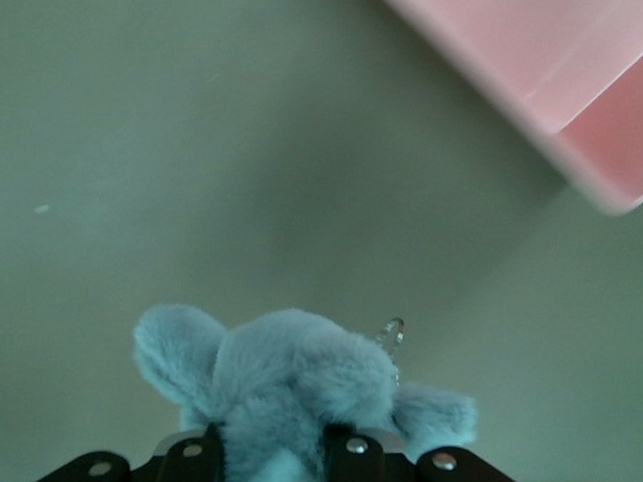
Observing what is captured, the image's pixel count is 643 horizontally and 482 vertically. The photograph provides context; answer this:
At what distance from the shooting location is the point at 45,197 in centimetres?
38.3

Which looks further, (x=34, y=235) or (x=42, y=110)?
(x=34, y=235)

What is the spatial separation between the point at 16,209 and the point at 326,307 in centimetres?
25.7

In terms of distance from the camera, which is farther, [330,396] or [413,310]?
[413,310]

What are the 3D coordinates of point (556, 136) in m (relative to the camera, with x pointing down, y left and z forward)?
(-0.075, -0.170, 0.365)

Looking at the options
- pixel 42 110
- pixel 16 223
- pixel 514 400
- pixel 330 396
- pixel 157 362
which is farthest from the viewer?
pixel 514 400

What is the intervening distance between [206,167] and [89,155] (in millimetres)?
85

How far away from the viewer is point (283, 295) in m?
0.43

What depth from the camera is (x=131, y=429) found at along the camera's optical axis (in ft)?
1.67

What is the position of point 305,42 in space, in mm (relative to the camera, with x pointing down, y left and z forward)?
(-131, 10, 331)

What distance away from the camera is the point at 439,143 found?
0.37m

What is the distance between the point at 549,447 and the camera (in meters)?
0.54

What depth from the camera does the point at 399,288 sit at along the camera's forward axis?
17.11 inches

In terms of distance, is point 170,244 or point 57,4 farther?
point 170,244

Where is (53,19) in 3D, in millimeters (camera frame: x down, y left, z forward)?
(-143, 172, 319)

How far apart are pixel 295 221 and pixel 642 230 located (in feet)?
0.93

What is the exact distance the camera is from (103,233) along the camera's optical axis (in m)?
0.40

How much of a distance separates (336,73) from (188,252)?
0.18m

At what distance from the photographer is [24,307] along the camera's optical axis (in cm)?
43.3

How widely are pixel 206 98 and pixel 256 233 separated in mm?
111

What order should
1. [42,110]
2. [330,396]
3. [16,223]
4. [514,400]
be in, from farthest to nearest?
[514,400], [16,223], [42,110], [330,396]

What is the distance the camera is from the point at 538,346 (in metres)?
0.47

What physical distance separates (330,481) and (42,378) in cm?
46.0
